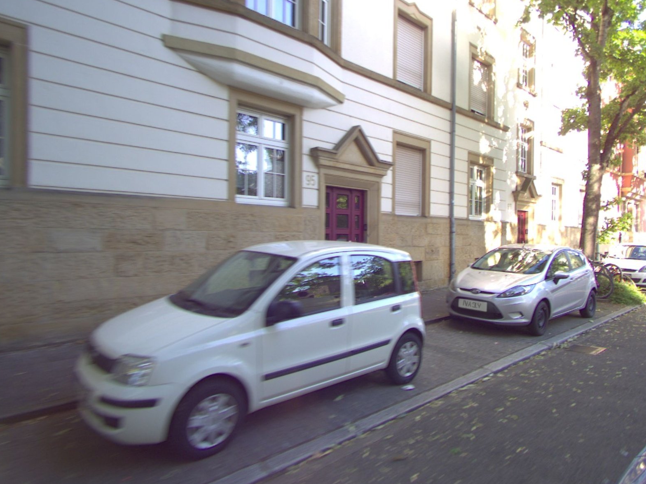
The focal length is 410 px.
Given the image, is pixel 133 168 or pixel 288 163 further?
pixel 288 163

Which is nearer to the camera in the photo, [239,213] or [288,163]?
[239,213]

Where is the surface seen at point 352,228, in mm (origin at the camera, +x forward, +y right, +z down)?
(9309, 682, -303)

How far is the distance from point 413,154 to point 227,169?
5464mm

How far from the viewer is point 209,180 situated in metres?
6.81

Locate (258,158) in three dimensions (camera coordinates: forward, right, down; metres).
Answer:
(7.66, -1.20, -1.50)

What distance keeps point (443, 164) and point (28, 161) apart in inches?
365

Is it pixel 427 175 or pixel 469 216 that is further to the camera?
pixel 469 216

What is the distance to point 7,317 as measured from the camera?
5.09m

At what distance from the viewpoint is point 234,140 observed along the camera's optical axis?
23.2 ft

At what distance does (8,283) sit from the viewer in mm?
5072

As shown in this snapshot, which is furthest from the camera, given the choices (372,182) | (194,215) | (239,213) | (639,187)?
(639,187)

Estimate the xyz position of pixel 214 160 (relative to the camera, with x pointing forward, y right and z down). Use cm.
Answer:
(686, -180, -132)

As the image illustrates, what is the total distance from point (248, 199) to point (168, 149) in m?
1.67

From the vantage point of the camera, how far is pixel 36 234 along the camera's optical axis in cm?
526

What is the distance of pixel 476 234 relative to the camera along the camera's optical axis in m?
12.3

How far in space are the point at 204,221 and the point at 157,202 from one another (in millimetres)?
787

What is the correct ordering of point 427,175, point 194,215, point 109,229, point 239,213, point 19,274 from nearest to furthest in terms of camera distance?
point 19,274
point 109,229
point 194,215
point 239,213
point 427,175

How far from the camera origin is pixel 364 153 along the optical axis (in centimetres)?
900

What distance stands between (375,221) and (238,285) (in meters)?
6.21

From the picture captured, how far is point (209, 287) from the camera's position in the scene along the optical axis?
3.74m

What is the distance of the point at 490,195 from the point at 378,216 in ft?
18.1

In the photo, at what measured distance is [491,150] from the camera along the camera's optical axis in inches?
508
